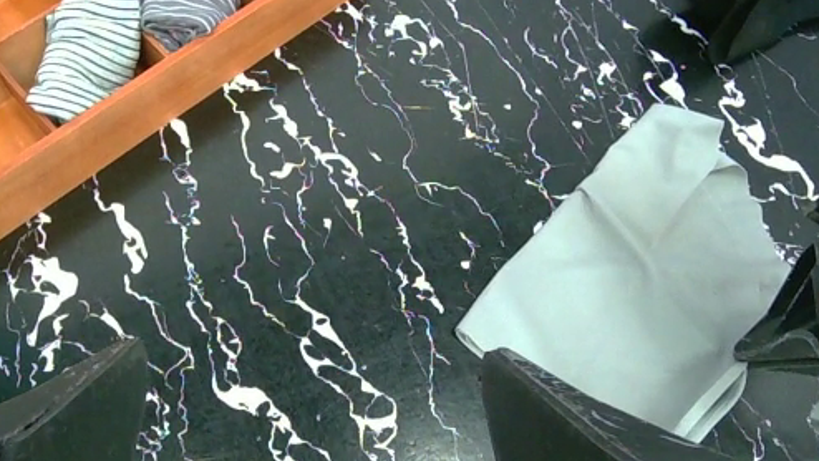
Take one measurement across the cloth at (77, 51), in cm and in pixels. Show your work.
Physical size: about 5.4 cm
Endpoints: (46, 44), (135, 65)
Apparent size = sqrt((135 - 46)^2 + (65 - 44)^2) = 91 px
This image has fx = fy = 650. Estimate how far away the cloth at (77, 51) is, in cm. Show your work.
Depth = focal length * physical size / apparent size = 650 * 5.4 / 91 = 38.6 cm
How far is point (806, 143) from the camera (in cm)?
44.0
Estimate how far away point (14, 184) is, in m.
0.38
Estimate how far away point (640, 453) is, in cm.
8.4
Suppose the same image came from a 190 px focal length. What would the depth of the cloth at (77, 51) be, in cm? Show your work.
Depth = focal length * physical size / apparent size = 190 * 5.4 / 91 = 11.3 cm
